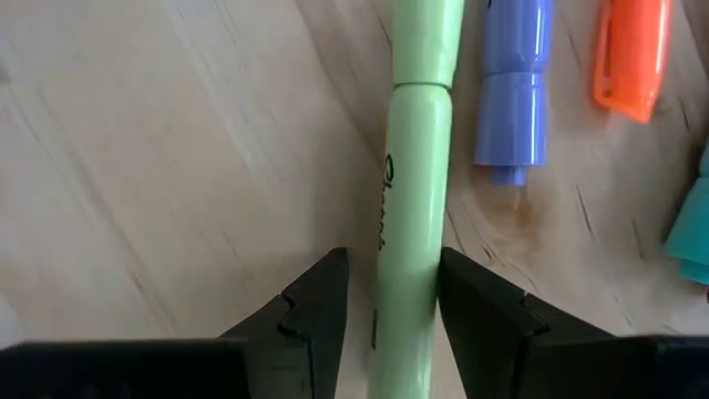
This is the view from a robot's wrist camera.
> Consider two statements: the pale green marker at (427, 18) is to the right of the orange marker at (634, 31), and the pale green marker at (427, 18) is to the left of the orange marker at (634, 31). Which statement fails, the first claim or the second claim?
the first claim
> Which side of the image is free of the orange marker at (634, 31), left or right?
left
